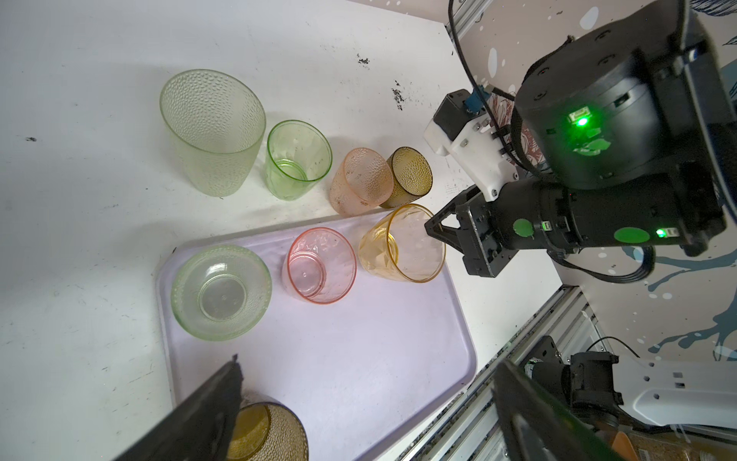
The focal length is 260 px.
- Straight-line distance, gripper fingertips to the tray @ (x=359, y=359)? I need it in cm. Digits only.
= 26.4
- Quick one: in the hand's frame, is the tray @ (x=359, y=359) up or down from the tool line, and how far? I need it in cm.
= 20.7 down
